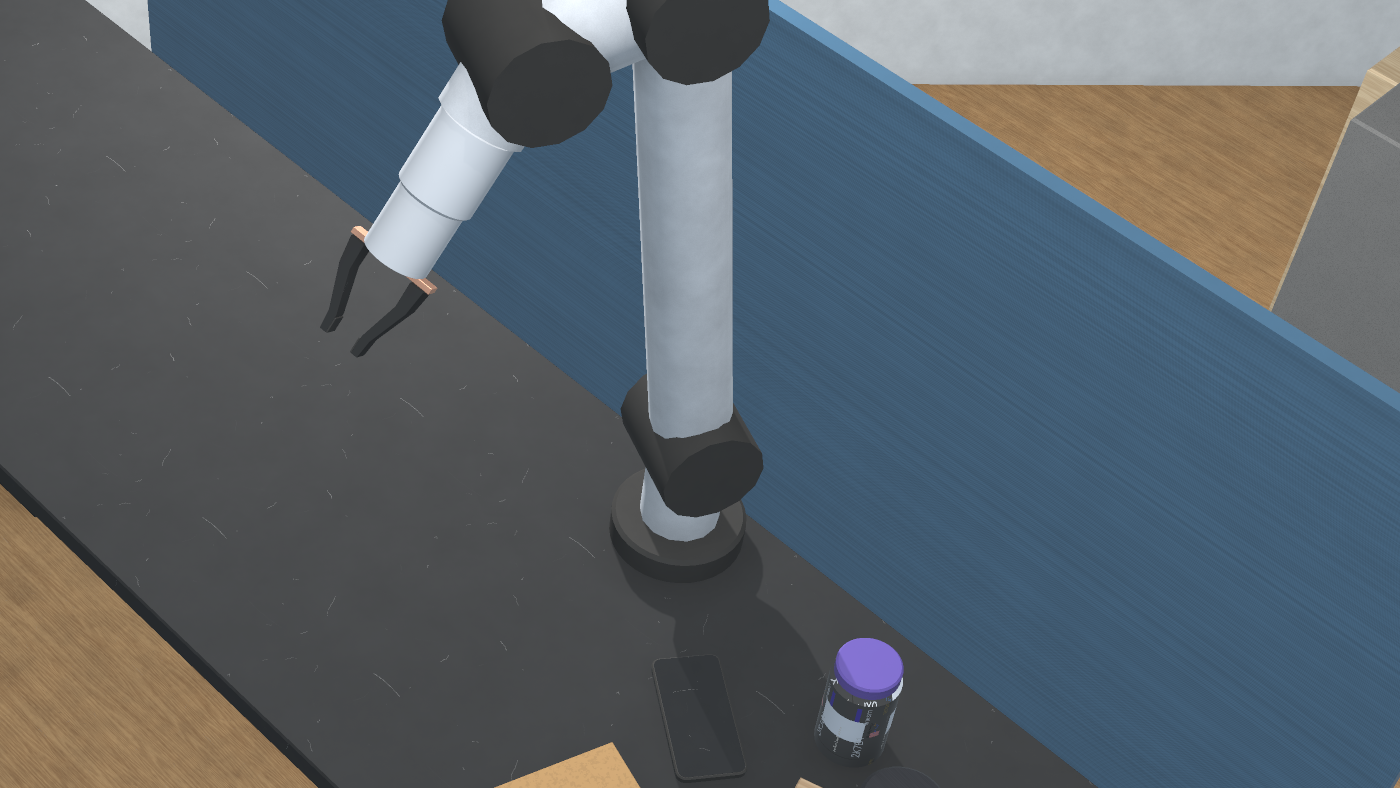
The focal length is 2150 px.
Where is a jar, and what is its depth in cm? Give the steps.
Pixel: (859, 702)
Edge pixels: (824, 692), (894, 712)
Size in the image = √((894 - 824)² + (712 - 692)²) = 73 px
True size ≈ 6.7 cm
Depth = focal length · true size / size in the image = 2150 · 6.7 / 73 = 197.3 cm
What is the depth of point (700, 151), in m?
1.79
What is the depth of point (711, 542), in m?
2.18
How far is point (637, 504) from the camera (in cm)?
220.0
